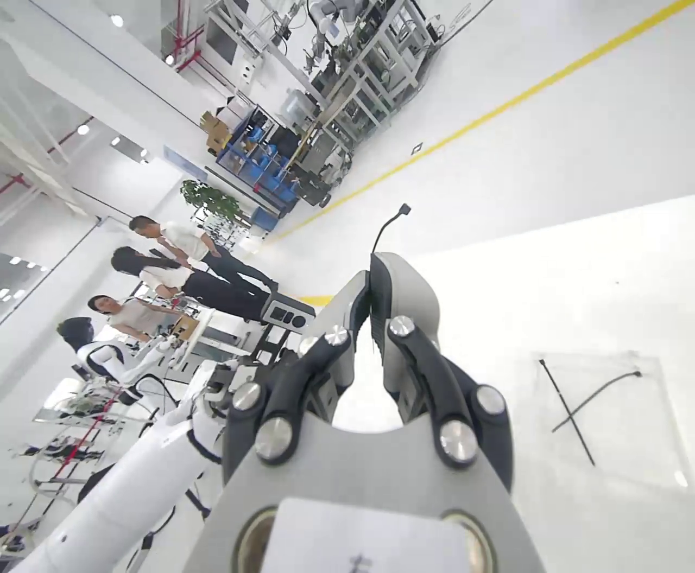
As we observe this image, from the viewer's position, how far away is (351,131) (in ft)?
12.60

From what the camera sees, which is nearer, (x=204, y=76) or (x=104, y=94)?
(x=104, y=94)

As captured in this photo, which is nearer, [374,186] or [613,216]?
[613,216]

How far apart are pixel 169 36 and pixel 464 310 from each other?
7.39 m

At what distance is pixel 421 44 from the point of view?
3.31 metres

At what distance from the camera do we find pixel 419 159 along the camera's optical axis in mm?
2290

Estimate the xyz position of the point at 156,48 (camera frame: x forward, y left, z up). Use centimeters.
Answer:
(453.7, 400.0, 413.9)

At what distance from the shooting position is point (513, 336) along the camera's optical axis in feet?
1.05

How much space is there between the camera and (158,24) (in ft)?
14.37

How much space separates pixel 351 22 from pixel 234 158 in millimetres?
2845

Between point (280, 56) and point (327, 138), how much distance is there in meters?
1.12

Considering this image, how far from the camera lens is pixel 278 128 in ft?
13.44

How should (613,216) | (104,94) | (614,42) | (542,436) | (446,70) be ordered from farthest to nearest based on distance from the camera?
(104,94), (446,70), (614,42), (613,216), (542,436)

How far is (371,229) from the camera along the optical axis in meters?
2.27

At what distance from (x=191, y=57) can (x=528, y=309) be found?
7.20 meters

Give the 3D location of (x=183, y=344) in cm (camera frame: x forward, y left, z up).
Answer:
(236.2, 180.7, -74.6)

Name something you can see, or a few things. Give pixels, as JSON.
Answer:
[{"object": "zip tie", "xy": [383, 231]}]

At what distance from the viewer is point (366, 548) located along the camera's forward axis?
1.67 inches
